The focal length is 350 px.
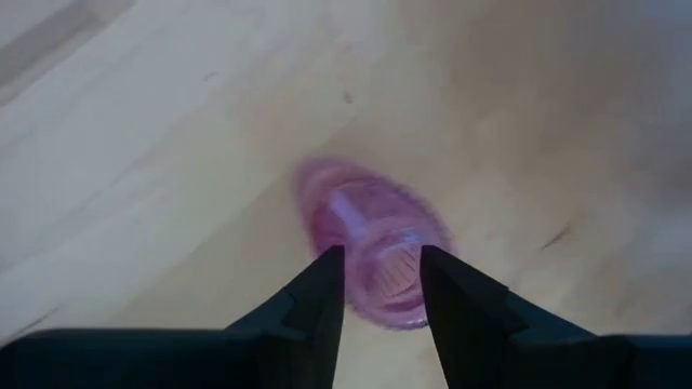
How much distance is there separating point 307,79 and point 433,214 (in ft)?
0.32

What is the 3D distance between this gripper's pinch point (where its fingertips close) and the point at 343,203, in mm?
64

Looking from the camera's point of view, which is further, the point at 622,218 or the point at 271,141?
the point at 622,218

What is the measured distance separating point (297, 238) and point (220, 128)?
0.07 meters

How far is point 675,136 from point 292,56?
25.5 cm

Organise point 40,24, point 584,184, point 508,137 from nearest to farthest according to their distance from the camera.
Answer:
point 40,24, point 508,137, point 584,184

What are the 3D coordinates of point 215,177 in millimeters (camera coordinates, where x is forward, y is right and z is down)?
(163, -62, -10)

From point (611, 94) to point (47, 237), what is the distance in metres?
0.31

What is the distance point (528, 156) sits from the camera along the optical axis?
0.20 metres

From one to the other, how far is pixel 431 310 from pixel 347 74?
119mm

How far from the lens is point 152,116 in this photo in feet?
0.50

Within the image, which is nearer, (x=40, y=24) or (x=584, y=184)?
(x=40, y=24)

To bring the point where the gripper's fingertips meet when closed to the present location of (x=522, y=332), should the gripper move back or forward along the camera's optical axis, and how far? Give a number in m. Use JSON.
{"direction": "back", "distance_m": 0.052}

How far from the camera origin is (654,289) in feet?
0.85

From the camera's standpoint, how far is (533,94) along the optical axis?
197 millimetres

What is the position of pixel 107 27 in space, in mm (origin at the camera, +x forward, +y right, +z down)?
(141, -98, -69)

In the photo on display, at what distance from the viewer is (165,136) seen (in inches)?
6.07

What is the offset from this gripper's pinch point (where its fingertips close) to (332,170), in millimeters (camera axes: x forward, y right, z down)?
(67, -18, -33)

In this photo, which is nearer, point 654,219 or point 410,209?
point 410,209

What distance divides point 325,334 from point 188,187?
12.0 centimetres

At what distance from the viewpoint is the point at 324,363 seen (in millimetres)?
69

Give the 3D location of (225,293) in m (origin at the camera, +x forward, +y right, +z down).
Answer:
(0.176, -0.062, 0.048)

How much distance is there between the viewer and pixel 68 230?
152 mm

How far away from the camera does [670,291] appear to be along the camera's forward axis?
0.26 meters

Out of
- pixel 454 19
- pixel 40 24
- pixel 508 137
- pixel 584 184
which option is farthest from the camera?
pixel 584 184

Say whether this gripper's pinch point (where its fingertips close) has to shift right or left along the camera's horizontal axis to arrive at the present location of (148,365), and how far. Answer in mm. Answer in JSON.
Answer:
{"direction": "left", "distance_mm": 31}

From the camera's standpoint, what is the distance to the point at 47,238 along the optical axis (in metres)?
0.15
